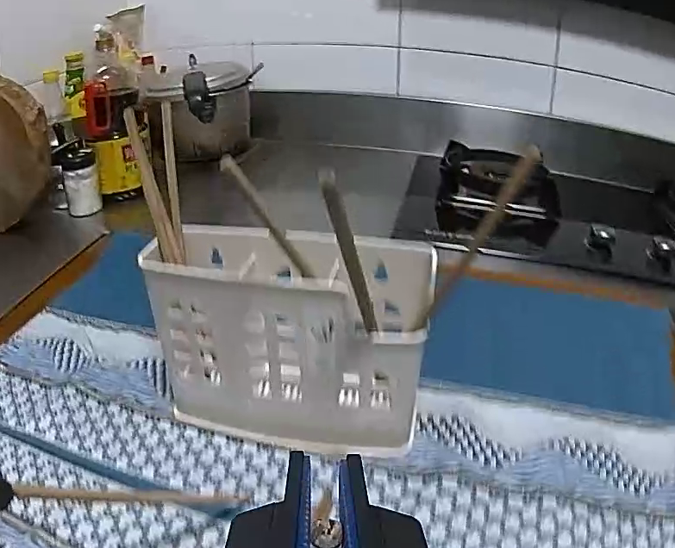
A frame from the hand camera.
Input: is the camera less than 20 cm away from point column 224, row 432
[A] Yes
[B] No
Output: [B] No
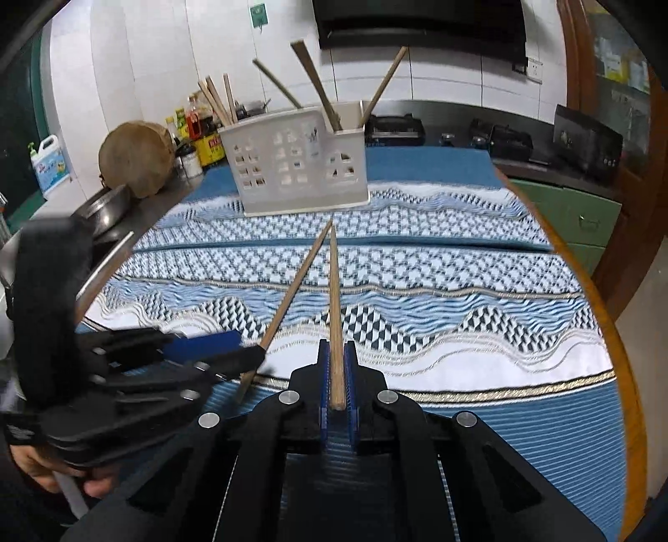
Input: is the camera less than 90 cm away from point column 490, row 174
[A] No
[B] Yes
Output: [B] Yes
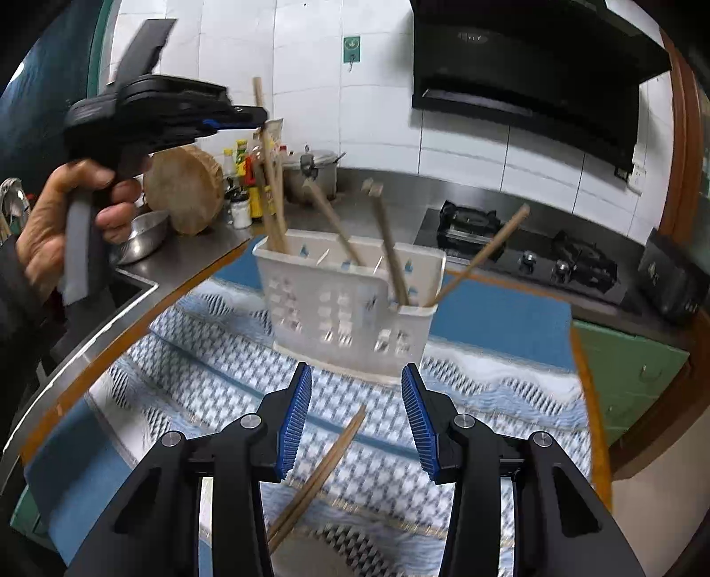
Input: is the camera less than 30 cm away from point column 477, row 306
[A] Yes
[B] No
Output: [B] No
